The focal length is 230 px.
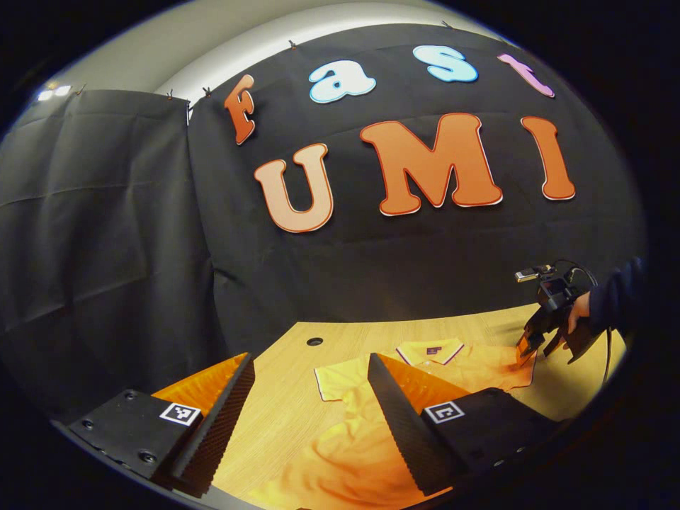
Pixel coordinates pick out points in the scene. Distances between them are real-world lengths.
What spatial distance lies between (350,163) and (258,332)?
33.39 inches

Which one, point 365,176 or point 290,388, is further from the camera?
point 365,176

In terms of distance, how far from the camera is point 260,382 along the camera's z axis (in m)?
0.46

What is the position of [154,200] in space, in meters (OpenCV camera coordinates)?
(-0.735, -0.261, 0.665)

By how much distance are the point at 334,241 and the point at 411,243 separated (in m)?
0.25

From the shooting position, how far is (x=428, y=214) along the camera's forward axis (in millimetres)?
654

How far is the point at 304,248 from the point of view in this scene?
792mm

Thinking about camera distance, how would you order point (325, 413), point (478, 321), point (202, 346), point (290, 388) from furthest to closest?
point (202, 346), point (478, 321), point (290, 388), point (325, 413)

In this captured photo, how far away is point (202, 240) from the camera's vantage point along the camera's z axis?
0.88 meters

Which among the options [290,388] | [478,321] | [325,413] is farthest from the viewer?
[478,321]

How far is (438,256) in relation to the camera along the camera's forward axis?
0.68 metres

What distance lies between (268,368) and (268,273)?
440 millimetres

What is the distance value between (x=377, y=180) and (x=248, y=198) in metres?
0.48

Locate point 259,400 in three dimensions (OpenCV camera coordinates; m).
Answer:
(-0.167, 0.373, 0.387)

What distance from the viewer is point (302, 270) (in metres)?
0.82

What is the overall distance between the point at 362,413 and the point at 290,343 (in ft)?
1.35

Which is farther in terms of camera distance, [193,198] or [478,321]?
[193,198]

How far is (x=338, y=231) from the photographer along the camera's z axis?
74.4cm

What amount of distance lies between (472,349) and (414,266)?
1.153 feet

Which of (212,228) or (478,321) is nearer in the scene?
(478,321)

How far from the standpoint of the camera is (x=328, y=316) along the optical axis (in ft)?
2.78

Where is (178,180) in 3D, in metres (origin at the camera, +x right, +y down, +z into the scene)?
(-0.704, -0.391, 0.769)

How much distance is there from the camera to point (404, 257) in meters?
0.71
